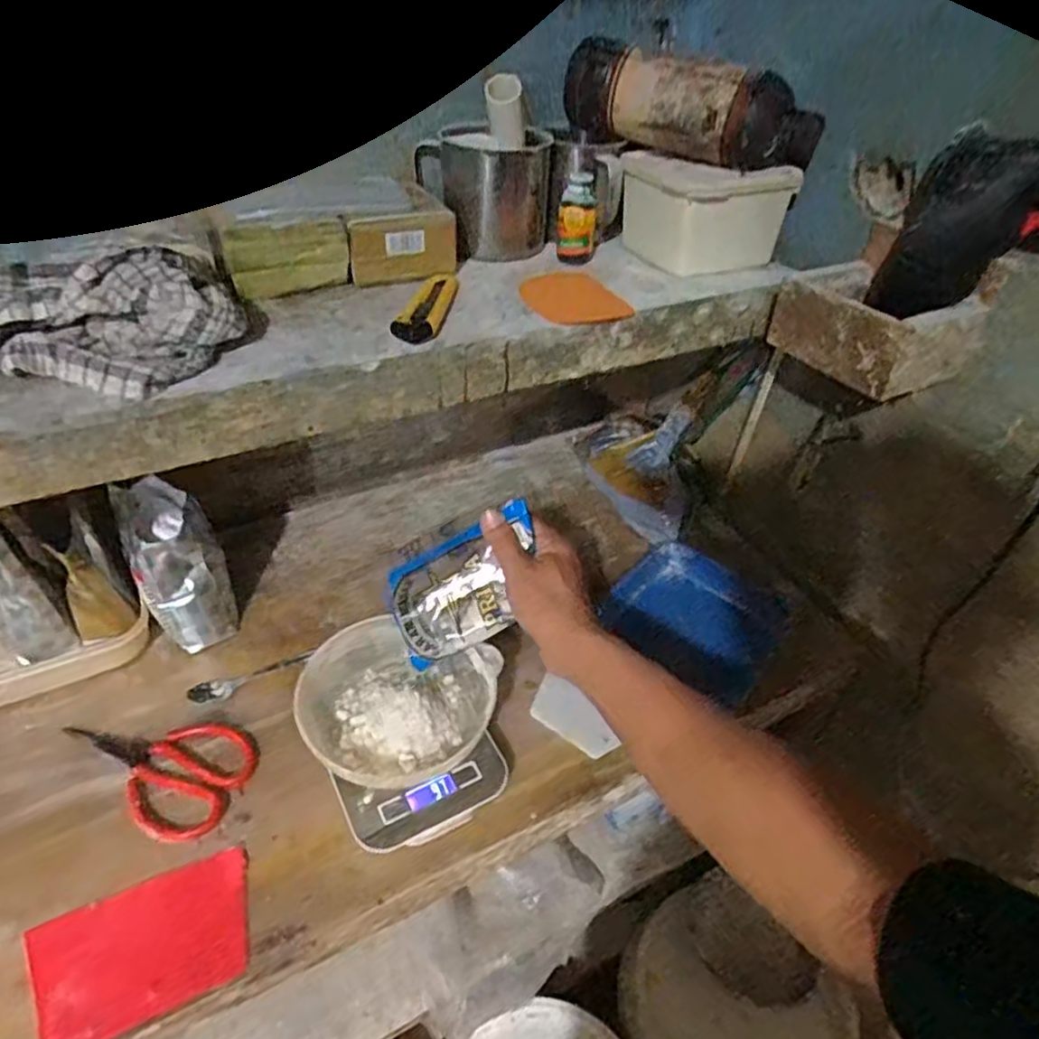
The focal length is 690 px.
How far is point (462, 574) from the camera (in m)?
0.553
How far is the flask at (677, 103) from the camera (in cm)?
64.9
